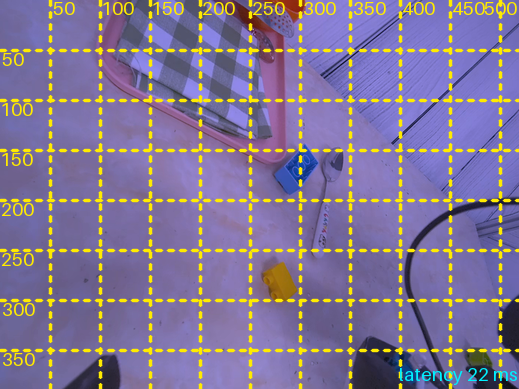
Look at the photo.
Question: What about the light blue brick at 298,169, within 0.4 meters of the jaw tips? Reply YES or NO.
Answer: YES

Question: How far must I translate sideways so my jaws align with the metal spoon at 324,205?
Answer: Right by 0.127 meters

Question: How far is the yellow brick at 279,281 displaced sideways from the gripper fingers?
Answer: Right by 0.048 meters

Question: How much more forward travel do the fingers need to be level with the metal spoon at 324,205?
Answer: 0.248 meters

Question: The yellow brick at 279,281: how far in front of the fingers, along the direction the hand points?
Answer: 0.132 meters

